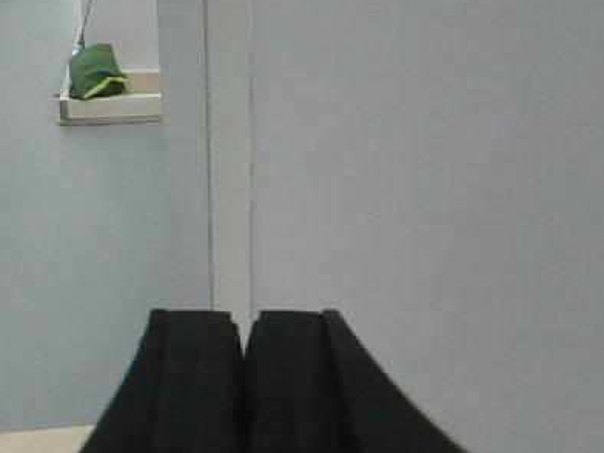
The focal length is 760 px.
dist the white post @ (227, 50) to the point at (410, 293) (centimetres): 25.8
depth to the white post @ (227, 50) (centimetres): 49.1
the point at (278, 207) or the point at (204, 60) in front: point at (204, 60)
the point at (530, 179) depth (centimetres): 60.2
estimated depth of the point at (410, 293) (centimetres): 63.3
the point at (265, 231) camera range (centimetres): 57.7
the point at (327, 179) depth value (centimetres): 56.7
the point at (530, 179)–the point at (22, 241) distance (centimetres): 168.6
